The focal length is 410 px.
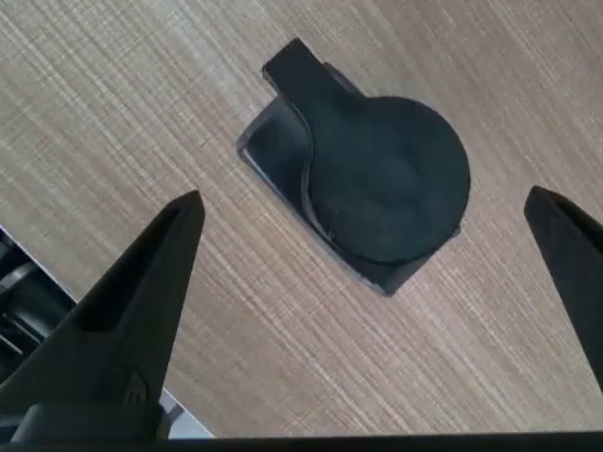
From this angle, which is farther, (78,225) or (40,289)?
(40,289)

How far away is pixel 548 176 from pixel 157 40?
0.669ft

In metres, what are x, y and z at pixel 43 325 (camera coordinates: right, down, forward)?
(-0.457, 0.178, 0.761)

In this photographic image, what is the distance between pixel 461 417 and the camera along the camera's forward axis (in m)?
0.211

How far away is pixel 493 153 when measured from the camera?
205 millimetres

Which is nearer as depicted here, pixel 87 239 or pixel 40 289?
pixel 87 239

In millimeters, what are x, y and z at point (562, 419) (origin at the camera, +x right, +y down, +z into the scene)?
(143, 106, 215)

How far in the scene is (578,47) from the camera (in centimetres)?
20.6

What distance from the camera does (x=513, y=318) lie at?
209mm

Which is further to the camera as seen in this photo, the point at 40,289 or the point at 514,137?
the point at 40,289

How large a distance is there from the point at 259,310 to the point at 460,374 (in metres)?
0.110

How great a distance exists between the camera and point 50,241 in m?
0.192

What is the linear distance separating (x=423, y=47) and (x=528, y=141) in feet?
0.238

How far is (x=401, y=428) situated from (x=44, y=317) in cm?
75.7

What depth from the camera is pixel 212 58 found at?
193mm

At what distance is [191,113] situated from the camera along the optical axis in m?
0.194

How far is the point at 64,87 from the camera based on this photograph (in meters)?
0.189
